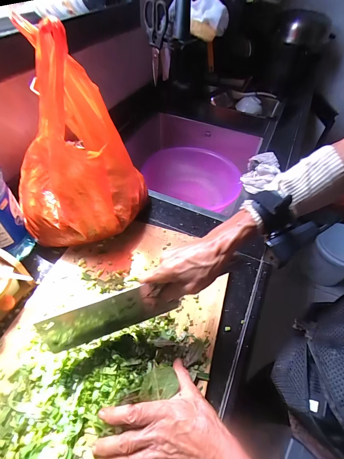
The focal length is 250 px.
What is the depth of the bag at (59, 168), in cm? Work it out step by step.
Edge pixels: (59, 20), (68, 247)
Physical size ~ 37.6 cm
Size in pixels = sqrt((68 - 59)**2 + (247 - 20)**2) = 227 px
Depth = focal length * physical size / size in pixels = 250 * 37.6 / 227 = 41.4 cm
